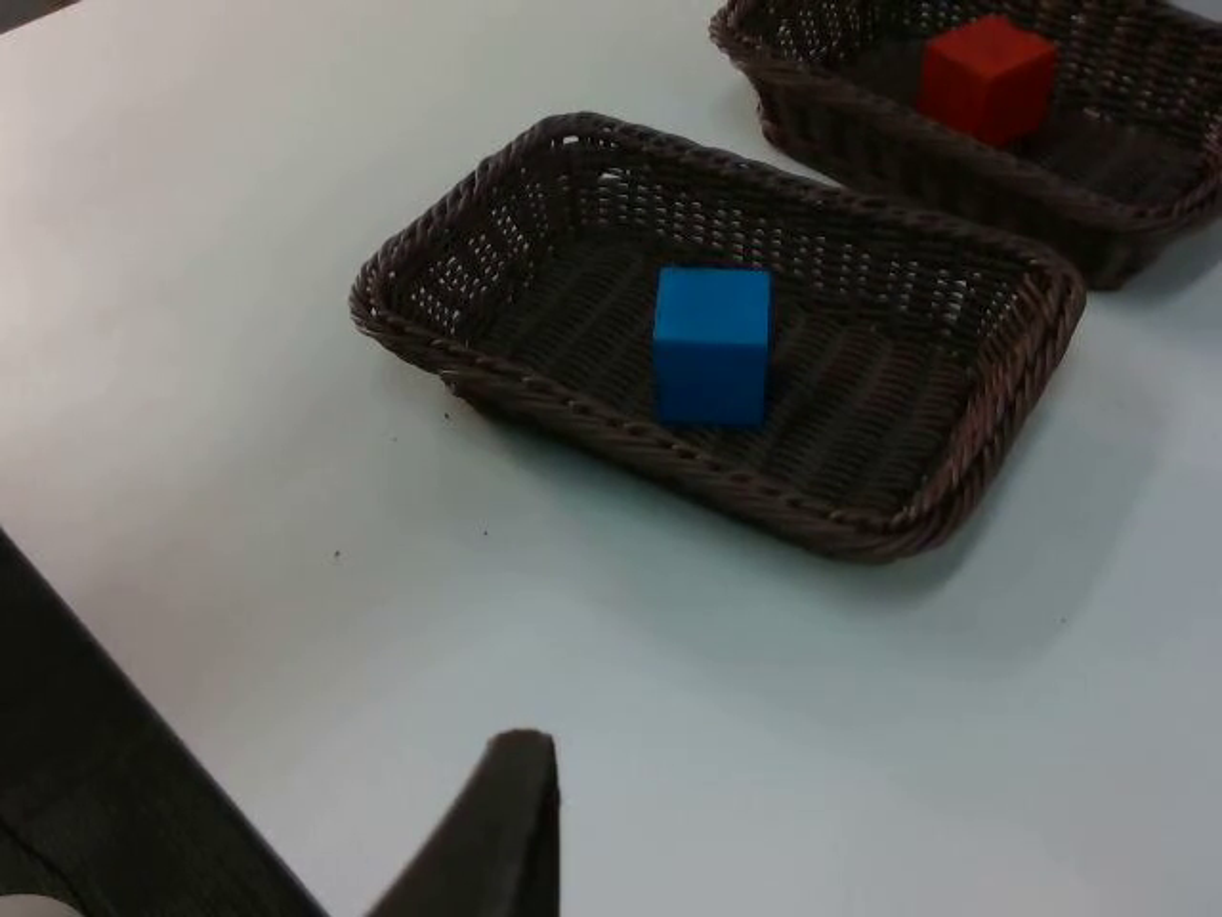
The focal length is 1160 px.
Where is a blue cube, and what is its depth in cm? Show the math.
Pixel: (709, 346)
Opposite edges: (708, 425), (716, 268)
Apparent span = √((716 − 708)² + (425 − 268)²) = 157 px
True span ≈ 6.9 cm
Depth = focal length × true span ÷ apparent span = 1160 × 6.9 ÷ 157 = 51.0 cm
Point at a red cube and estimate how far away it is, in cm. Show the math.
Pixel: (988, 79)
Opposite edges: (924, 57), (1047, 98)
Apparent span = √((1047 − 924)² + (98 − 57)²) = 130 px
True span ≈ 6.9 cm
Depth = focal length × true span ÷ apparent span = 1160 × 6.9 ÷ 130 = 61.6 cm
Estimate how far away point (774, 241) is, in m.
0.575
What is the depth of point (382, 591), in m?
0.490
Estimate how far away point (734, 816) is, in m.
0.414
